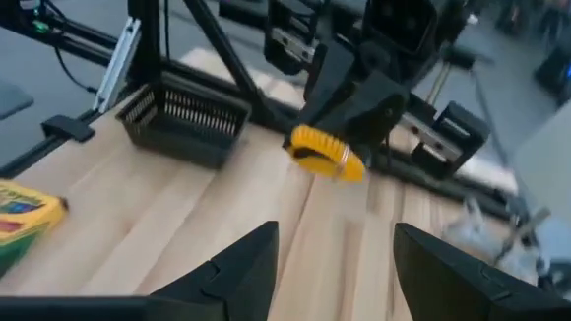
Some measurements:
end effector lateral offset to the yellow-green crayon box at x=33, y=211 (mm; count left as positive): 298
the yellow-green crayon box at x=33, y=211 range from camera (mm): 325
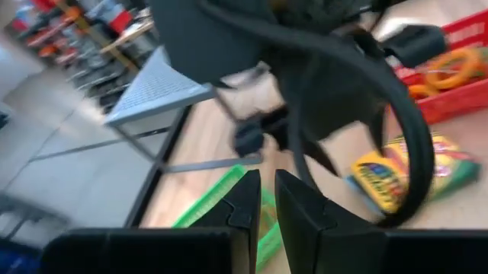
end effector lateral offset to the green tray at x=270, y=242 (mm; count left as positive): -16
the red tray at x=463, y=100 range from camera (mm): 265
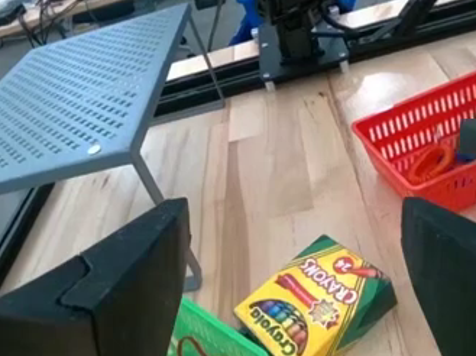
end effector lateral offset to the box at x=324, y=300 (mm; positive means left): -39
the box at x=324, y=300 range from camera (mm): 333
